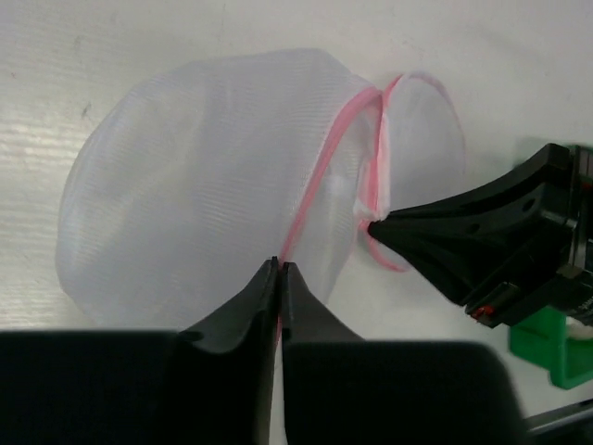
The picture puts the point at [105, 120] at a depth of 22.1 centimetres.
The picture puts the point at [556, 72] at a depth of 43.6 centimetres.
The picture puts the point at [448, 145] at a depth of 35.7 centimetres.
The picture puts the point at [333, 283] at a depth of 30.0 centimetres.
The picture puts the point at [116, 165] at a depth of 22.0 centimetres.
